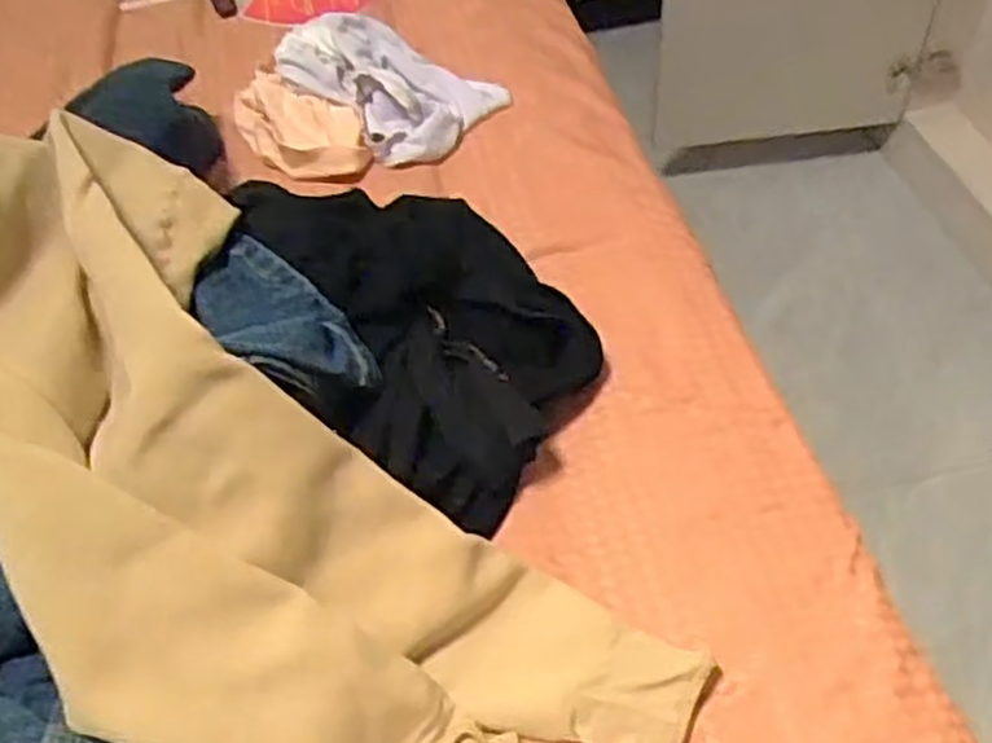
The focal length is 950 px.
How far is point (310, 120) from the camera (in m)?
0.907
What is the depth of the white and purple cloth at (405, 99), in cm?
96.9
